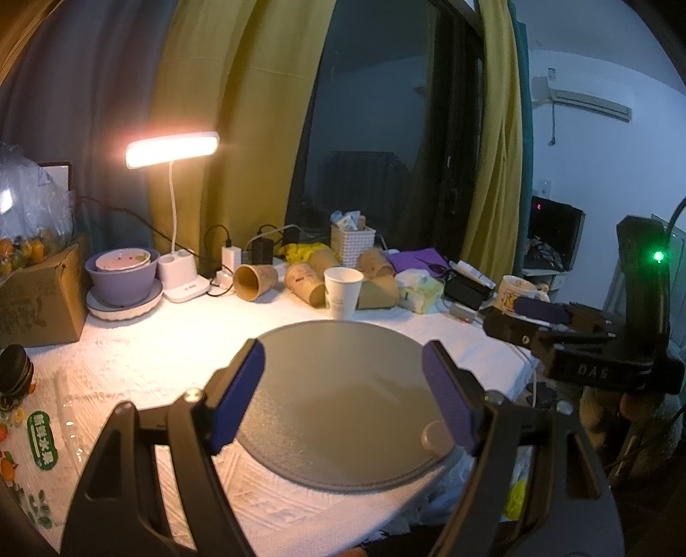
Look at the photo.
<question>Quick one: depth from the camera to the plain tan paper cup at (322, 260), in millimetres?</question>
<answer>625 millimetres</answer>
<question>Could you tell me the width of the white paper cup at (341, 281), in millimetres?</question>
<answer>59 millimetres</answer>
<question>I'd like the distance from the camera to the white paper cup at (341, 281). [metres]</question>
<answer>0.44 metres</answer>
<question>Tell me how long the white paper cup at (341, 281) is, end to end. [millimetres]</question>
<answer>98 millimetres</answer>
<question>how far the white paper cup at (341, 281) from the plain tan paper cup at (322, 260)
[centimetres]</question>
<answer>19 centimetres</answer>
